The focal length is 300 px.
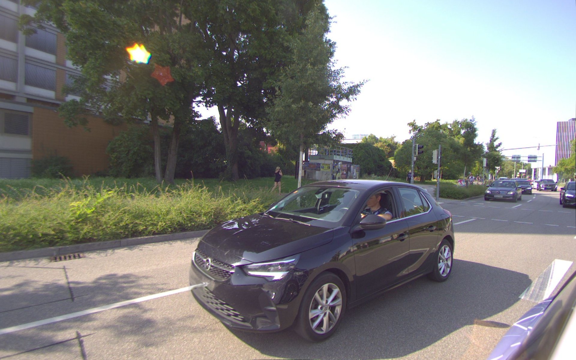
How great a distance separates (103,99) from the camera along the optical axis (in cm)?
1389

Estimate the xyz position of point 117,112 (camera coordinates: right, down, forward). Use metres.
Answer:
(-8.29, -3.08, 14.76)

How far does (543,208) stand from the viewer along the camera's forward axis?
1456 cm

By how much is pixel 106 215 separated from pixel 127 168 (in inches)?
705

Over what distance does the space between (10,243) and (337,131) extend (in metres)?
8.80

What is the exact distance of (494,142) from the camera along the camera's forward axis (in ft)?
105

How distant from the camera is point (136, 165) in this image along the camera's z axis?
916 inches

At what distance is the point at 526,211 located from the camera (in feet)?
43.8

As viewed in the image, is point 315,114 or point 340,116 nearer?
point 315,114

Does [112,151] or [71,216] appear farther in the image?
[112,151]

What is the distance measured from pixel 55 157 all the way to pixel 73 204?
17.1 meters

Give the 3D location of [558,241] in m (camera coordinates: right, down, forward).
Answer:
(6.53, 1.48, 7.10)

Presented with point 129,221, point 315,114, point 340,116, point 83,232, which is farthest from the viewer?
point 340,116

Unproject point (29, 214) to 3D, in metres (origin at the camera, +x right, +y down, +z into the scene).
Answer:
(-4.80, 0.68, 5.61)

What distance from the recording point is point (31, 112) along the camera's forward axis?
19.4 metres

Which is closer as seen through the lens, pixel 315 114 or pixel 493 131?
pixel 315 114

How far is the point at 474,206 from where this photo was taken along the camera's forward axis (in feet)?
49.9

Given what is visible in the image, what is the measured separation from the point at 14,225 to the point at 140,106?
321 inches

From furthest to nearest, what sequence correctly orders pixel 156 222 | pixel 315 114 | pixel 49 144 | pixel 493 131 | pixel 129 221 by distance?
1. pixel 493 131
2. pixel 49 144
3. pixel 315 114
4. pixel 156 222
5. pixel 129 221

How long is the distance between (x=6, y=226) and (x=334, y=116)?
9459 mm

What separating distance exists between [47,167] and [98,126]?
4952mm

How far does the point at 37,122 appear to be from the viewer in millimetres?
19480

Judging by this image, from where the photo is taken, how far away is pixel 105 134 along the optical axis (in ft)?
75.9
